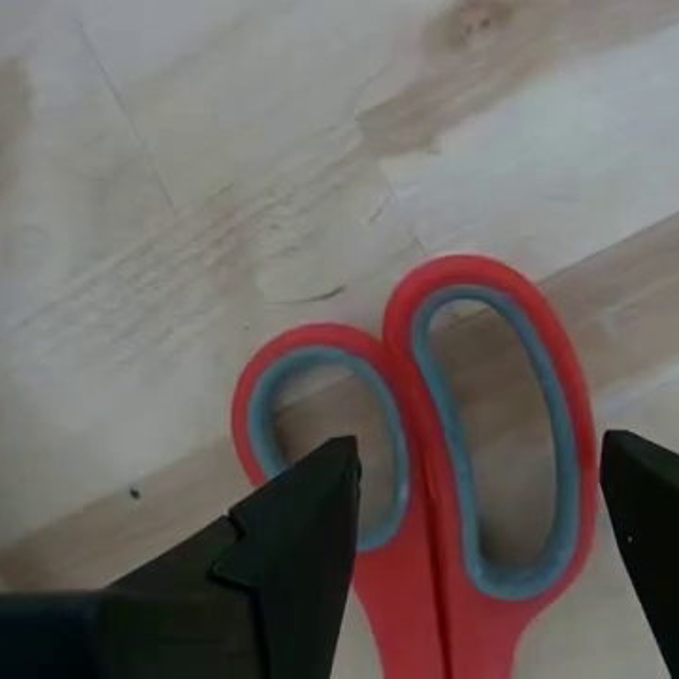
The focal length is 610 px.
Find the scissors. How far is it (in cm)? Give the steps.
Location: (449, 604)
Edge pixels: (357, 329), (546, 605)
Apparent span = √((546 − 357)² + (605 − 329)²) = 335 px
True span ≈ 6.7 cm
Distance = focal length × true span / apparent span = 610 × 6.7 / 335 = 12.2 cm
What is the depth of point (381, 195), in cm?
12.7
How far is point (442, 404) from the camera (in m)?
0.119
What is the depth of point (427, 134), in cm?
12.6
